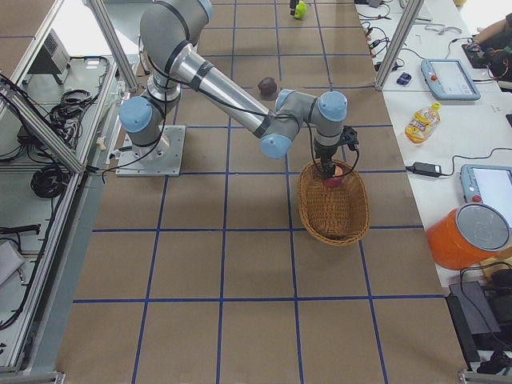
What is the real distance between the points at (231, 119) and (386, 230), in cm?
78.2
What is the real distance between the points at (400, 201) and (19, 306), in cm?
192.9
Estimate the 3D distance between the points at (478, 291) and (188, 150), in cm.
114.5
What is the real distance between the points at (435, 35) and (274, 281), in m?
1.745
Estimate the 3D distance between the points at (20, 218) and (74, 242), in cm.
33.4
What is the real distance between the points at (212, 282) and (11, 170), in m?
1.831
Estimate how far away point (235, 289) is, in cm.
96.0
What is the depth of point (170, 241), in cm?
104.4
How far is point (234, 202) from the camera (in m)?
1.117
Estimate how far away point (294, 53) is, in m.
1.552
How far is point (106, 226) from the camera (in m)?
1.067
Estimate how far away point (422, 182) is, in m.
1.241
